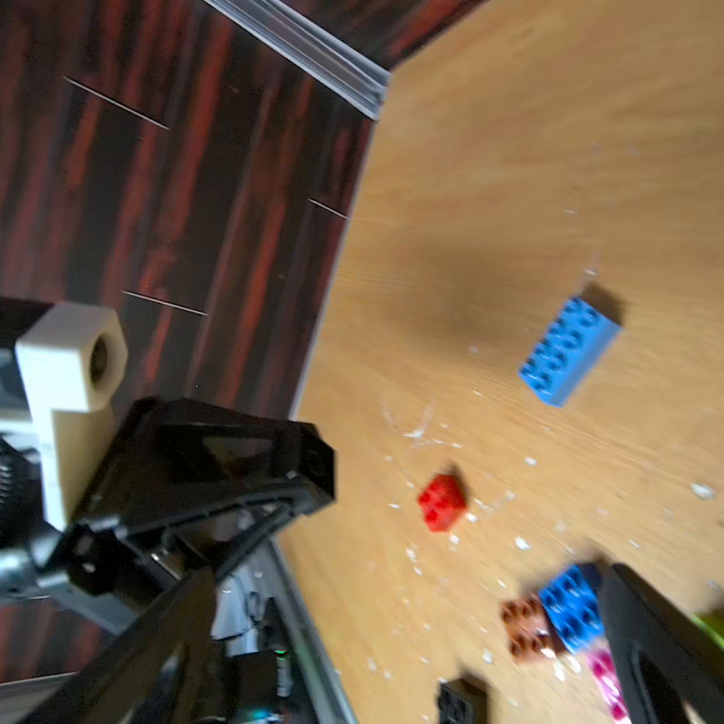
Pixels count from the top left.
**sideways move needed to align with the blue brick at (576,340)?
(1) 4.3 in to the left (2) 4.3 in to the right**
2

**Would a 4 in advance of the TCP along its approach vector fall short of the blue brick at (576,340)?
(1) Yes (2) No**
1

